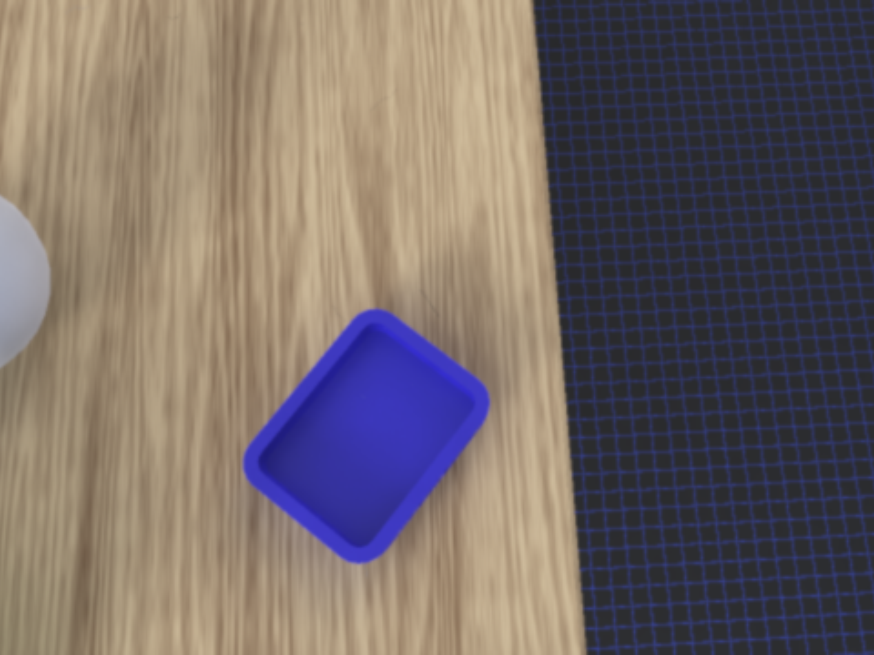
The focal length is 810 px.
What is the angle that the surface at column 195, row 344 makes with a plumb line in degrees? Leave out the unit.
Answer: 90
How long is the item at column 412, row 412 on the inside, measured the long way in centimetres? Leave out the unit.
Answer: 6
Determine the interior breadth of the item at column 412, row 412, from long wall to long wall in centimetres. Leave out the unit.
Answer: 4
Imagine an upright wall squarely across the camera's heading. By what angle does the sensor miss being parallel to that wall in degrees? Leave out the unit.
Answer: 77
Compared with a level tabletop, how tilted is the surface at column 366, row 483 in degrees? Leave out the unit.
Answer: 0
